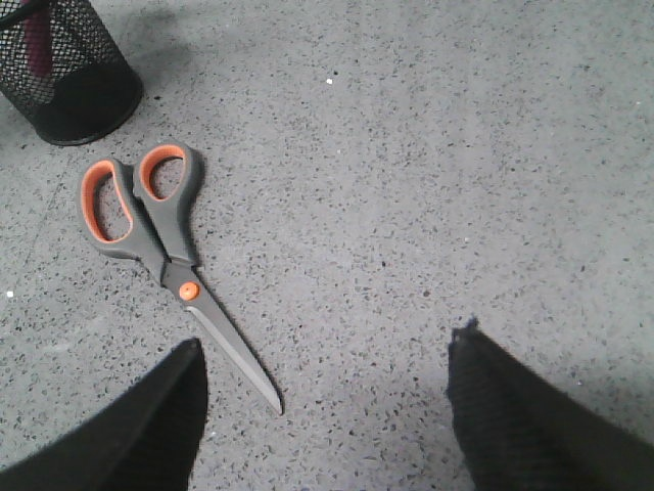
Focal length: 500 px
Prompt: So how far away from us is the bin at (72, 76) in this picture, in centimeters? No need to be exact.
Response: Its depth is about 33 cm.

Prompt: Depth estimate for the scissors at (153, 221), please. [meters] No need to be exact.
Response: About 0.29 m.

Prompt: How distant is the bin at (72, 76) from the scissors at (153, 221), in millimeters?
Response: Best guess: 120 mm.

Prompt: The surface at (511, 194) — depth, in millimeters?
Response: I'd estimate 272 mm.

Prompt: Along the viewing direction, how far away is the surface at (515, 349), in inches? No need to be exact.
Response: The surface at (515, 349) sits about 9 in away.

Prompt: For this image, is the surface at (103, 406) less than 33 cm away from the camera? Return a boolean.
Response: true

